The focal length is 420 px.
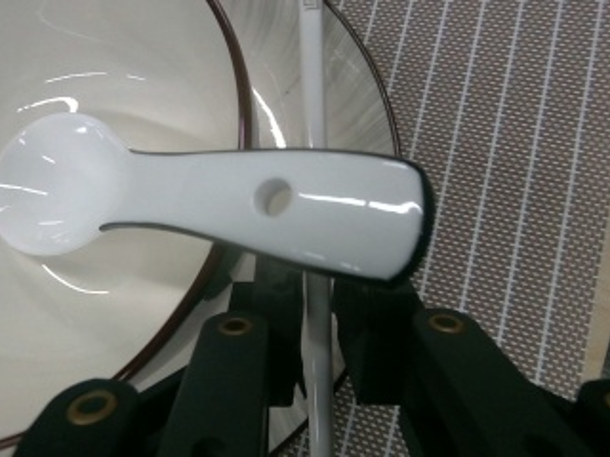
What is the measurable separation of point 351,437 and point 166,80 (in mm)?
122

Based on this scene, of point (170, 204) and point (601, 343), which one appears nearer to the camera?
point (170, 204)

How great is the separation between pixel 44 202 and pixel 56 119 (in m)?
0.025

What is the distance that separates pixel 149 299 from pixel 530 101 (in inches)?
5.67

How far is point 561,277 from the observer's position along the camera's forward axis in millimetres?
137

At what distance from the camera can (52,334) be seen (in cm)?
11.5

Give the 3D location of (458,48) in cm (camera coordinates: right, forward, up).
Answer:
(5.6, 15.5, 6.6)

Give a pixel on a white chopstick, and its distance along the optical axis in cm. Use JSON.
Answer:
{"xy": [313, 115], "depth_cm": 8.4}

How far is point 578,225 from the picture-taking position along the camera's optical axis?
0.458 ft

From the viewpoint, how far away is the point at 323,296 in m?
0.090

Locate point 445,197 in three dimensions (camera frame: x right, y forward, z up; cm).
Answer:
(4.7, 14.4, 1.1)

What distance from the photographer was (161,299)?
121 mm

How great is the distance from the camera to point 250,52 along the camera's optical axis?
14.8 centimetres

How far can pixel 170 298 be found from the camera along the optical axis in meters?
0.121

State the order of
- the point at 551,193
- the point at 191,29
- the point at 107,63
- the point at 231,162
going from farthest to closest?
1. the point at 551,193
2. the point at 107,63
3. the point at 191,29
4. the point at 231,162

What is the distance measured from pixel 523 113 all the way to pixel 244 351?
134 mm

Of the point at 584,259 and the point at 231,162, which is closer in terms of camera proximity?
the point at 231,162

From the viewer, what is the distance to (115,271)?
0.126 metres
